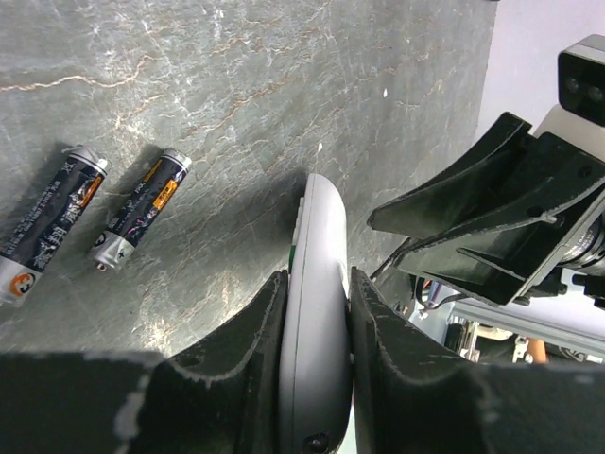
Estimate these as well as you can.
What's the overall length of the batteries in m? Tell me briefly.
The length of the batteries is about 0.042 meters.
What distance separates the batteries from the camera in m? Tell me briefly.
The batteries has a depth from the camera of 0.120 meters.
